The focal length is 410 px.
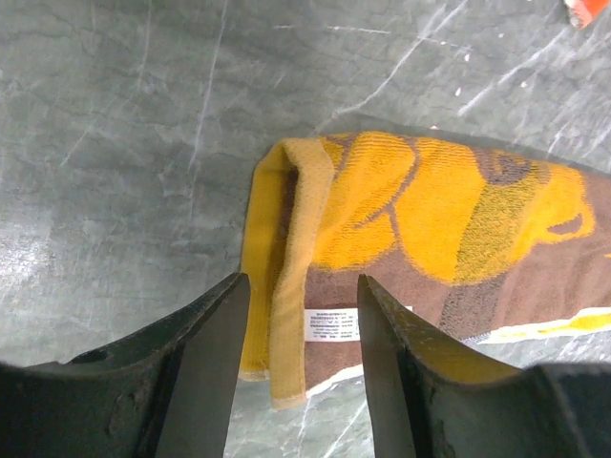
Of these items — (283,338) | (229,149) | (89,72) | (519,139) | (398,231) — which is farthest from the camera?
(519,139)

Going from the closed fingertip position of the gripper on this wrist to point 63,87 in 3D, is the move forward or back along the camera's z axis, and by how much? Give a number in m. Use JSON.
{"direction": "back", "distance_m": 0.019}

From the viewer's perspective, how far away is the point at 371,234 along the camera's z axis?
197mm

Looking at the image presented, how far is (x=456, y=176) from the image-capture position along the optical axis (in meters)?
0.202

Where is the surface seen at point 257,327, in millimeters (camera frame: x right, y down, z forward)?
(-22, 45, 187)

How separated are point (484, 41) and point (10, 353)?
240 millimetres

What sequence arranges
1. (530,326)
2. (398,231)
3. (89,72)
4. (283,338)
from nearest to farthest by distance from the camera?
(89,72) < (283,338) < (398,231) < (530,326)

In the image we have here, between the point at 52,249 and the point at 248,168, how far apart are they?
0.075 meters

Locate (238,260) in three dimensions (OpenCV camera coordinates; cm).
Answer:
(-2.9, 1.3, 17.9)

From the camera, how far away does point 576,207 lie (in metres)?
0.253

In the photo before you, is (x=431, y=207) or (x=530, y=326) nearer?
(x=431, y=207)

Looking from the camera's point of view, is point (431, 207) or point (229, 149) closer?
point (229, 149)

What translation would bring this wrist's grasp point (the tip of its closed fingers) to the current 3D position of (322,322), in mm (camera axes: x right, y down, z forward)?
(9, 25, 43)

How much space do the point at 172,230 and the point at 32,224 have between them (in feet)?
0.149

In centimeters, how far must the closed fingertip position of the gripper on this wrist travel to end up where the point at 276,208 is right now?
3.5

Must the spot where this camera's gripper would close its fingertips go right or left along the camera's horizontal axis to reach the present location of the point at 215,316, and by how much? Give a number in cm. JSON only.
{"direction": "left", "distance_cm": 2.1}

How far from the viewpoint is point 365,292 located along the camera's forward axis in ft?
0.417

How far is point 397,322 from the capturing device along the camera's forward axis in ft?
0.312

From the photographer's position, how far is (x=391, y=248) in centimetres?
20.6

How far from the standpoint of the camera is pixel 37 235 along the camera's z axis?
0.142 metres

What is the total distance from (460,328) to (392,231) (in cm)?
9.9

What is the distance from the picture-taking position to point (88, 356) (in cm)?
7.6

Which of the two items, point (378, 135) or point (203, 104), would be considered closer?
point (203, 104)

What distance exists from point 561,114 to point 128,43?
9.12 inches

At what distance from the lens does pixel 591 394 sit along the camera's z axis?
0.031 meters

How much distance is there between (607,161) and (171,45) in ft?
0.943

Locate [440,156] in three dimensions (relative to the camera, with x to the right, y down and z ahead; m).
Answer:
(0.064, -0.034, 0.193)
